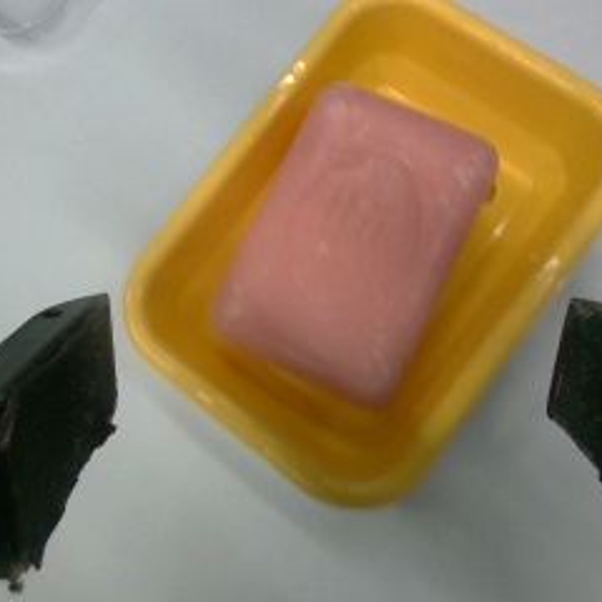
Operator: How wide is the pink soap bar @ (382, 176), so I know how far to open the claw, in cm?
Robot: about 5.0 cm
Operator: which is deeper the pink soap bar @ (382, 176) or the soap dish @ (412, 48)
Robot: the soap dish
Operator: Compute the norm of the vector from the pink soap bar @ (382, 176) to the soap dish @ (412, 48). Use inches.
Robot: about 2.0 in
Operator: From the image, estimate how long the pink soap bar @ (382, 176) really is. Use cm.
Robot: about 7.4 cm
